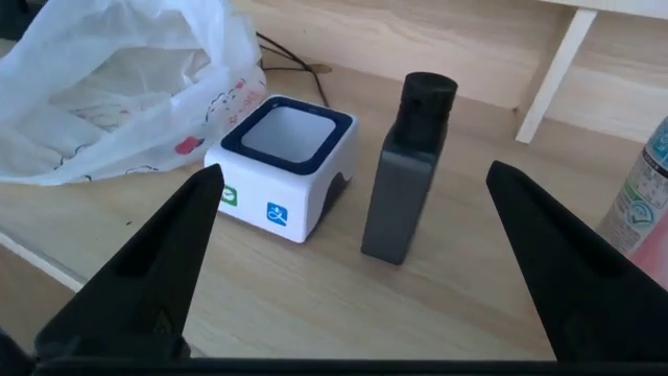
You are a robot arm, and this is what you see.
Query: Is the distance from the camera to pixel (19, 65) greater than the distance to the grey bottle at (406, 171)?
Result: Yes.
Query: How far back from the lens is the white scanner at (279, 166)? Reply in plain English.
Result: Seen from the camera, the white scanner at (279, 166) lies at a depth of 26.3 centimeters.
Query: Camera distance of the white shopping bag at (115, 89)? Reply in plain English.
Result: Looking through the camera, the white shopping bag at (115, 89) is about 47.1 centimeters away.
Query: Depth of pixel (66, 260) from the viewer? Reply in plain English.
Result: From the lens, pixel (66, 260) is about 26.2 centimeters away.
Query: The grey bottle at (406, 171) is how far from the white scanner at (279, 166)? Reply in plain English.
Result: Going straight from the white scanner at (279, 166) to the grey bottle at (406, 171) covers 9.8 centimeters.
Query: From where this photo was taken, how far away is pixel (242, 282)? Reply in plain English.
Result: Pixel (242, 282) has a depth from the camera of 26.4 centimeters.
